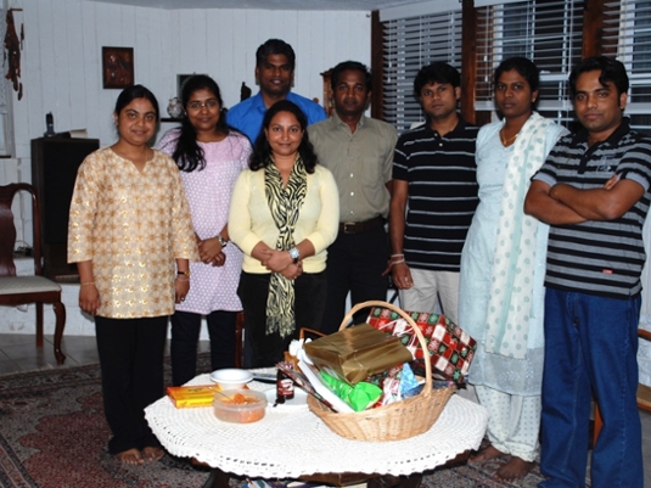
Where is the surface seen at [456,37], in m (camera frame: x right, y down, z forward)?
(0.86, -1.35, 5.09)

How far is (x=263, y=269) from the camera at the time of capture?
3022 mm

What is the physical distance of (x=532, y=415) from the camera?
305 cm

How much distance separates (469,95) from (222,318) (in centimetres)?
242

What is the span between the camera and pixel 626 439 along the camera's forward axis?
2.58m

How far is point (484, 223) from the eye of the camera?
9.80ft

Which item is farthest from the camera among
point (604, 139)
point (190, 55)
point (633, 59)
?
point (190, 55)

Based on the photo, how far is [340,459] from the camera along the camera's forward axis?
75.7 inches

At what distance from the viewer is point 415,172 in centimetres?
322

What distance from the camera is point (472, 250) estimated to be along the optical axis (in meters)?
3.03

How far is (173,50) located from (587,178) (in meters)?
4.05

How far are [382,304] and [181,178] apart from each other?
1.35 m

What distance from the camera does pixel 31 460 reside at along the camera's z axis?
10.6 feet

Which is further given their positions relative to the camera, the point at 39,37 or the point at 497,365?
the point at 39,37

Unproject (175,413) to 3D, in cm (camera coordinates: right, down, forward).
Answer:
(-43, 48, 222)

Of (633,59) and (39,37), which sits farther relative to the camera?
(39,37)

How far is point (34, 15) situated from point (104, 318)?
3.34 metres

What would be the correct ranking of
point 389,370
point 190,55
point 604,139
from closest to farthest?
point 389,370 < point 604,139 < point 190,55

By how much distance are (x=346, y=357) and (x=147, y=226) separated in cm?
125

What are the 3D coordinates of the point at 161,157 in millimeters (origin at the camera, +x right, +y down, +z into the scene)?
(-637, -335, 3036)

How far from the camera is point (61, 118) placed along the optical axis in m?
5.65

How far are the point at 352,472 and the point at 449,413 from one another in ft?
1.47

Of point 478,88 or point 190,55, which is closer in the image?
point 478,88
